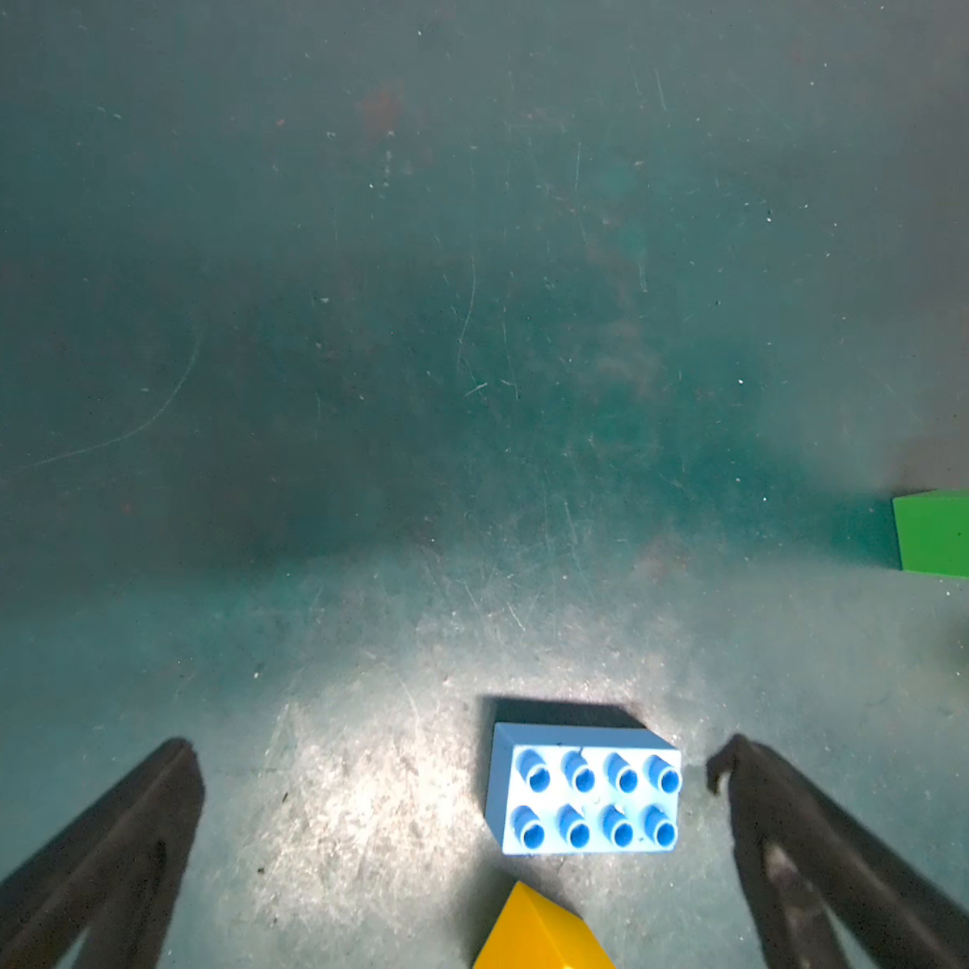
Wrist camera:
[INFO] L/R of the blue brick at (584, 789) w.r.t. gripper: Right
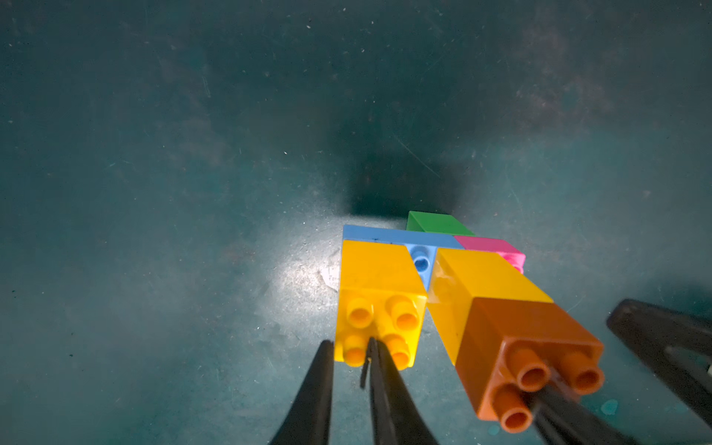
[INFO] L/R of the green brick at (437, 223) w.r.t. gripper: Right
